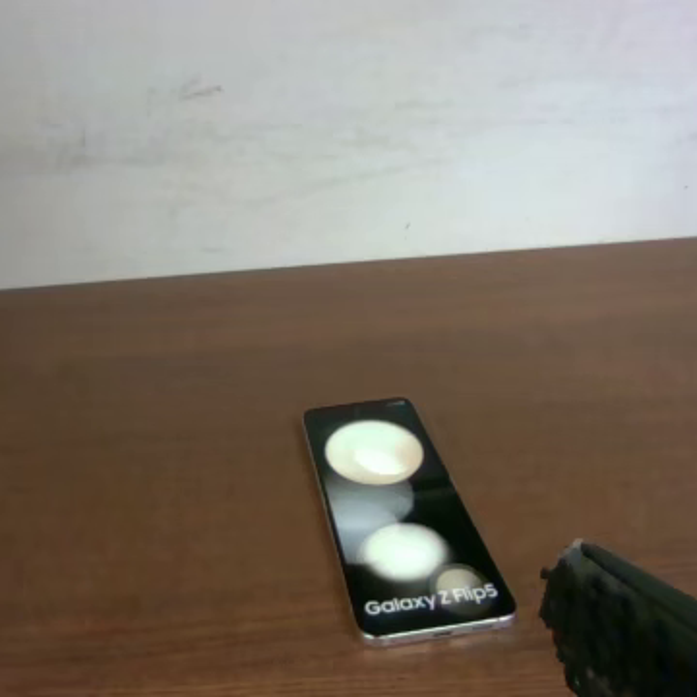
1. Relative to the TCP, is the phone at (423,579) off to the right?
yes
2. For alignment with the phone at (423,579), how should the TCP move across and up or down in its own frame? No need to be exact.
right by 3in / down by 6in
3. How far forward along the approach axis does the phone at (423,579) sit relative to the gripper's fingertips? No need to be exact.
6in
